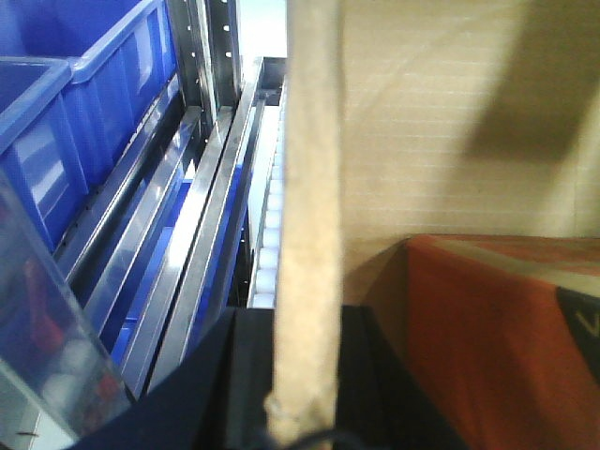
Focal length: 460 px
Can you tell me which is farther away, the surface at (214, 101) or the surface at (507, 100)? -> The surface at (214, 101) is more distant.
Check if the surface at (471, 291) is closer to camera than the surface at (227, 133). -> yes
Distance between the surface at (518, 157) and the surface at (471, 291) please
Give it in centimetres. -> Just about 9.8 centimetres.
Along the viewing direction, how far away is the surface at (551, 374) (centimetres)? -> 14.9 centimetres or so.
How far away does the surface at (518, 157) sit from the point where this was shot (centimetres)? -> That's 25.5 centimetres.
